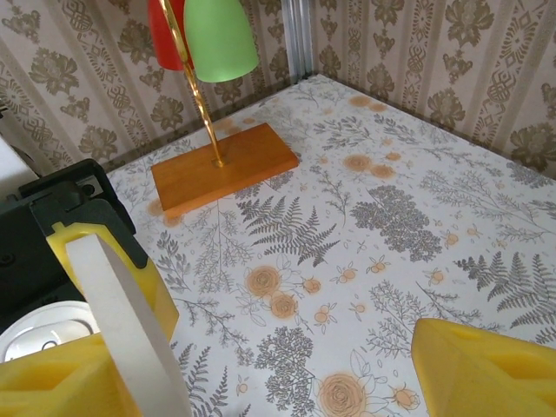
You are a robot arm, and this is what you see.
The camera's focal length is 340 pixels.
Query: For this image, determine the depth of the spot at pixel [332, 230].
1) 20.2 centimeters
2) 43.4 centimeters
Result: 2
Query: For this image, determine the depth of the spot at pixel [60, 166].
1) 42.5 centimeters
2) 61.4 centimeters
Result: 2
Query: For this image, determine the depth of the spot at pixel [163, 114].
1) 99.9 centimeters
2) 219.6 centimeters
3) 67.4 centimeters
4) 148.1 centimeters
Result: 3
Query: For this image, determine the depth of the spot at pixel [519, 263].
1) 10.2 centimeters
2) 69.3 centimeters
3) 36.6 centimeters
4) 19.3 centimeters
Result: 3
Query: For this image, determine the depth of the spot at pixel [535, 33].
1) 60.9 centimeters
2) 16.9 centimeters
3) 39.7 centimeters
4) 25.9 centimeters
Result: 3
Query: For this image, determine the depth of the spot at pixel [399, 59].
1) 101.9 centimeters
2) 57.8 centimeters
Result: 2
